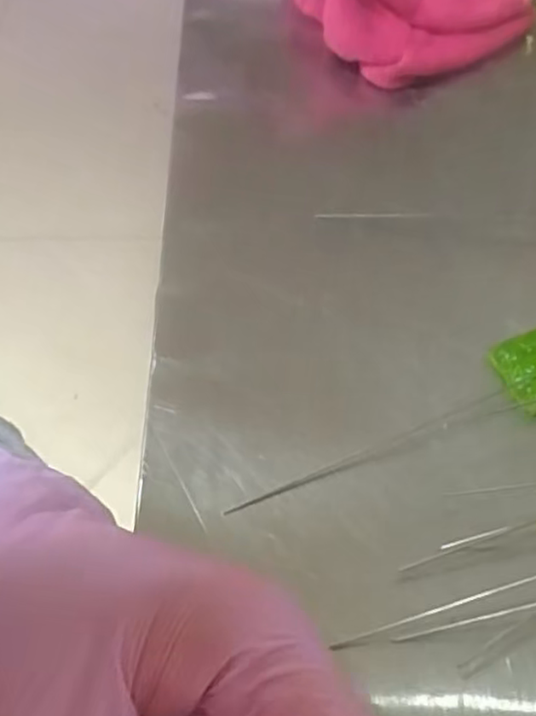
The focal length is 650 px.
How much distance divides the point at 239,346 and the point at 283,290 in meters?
0.037

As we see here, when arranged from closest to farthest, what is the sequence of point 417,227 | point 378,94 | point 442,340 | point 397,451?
1. point 397,451
2. point 442,340
3. point 417,227
4. point 378,94

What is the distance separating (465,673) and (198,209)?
235 millimetres

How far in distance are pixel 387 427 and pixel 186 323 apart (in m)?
0.095

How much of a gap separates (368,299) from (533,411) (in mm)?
86

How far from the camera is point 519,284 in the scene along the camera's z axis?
308 mm

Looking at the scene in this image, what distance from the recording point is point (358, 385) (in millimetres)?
267

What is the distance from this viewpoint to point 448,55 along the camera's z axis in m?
0.390

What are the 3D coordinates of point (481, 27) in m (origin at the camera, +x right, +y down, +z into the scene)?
(0.130, -0.202, 0.395)

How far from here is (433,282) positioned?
298 millimetres

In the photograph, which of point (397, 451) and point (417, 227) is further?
point (417, 227)

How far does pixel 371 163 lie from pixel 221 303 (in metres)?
0.126

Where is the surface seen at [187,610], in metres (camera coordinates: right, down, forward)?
(-0.016, 0.050, 0.131)

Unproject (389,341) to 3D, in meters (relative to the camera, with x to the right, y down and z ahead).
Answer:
(0.053, -0.007, 0.280)

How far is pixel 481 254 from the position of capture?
317 millimetres

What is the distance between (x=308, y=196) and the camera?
0.339 meters

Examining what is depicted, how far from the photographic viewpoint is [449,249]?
31.3 cm

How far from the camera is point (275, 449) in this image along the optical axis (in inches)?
9.71

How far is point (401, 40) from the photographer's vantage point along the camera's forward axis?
0.365m

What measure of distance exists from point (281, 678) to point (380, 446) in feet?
0.453

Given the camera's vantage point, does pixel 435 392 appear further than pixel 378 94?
No

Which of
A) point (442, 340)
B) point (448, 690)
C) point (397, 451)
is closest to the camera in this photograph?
point (448, 690)
